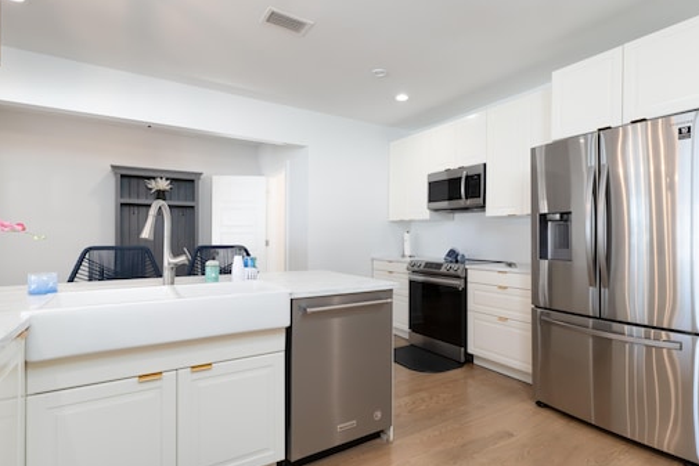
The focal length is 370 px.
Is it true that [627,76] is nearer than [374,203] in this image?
Yes

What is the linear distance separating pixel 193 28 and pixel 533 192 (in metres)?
2.65

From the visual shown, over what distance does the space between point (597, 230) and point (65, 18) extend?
363cm

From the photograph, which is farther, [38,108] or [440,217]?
[440,217]

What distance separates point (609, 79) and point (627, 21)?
46cm

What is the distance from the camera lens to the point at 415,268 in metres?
4.02

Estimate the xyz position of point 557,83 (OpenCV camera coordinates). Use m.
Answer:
(1.48, -1.06, 2.62)

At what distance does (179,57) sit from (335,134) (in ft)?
6.28

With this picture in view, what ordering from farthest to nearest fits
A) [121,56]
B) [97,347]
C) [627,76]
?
[121,56], [627,76], [97,347]

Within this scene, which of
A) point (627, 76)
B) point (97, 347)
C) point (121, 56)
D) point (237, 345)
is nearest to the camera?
point (97, 347)

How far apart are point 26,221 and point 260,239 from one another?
2.50 m

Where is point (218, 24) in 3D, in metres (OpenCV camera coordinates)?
(-0.88, -1.40, 2.56)

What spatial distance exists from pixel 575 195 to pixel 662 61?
2.82ft

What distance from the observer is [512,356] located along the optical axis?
10.0 feet

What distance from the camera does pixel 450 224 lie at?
448cm

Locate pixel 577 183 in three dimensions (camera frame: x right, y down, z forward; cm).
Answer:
(146, -32, 234)

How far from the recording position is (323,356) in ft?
6.45

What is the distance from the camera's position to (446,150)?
4022mm

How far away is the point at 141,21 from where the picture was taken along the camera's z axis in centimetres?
255

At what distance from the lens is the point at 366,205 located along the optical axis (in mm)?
4754

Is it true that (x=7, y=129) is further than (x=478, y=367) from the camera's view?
Yes

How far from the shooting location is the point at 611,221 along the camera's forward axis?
2168 millimetres

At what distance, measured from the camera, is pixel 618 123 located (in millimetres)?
2262
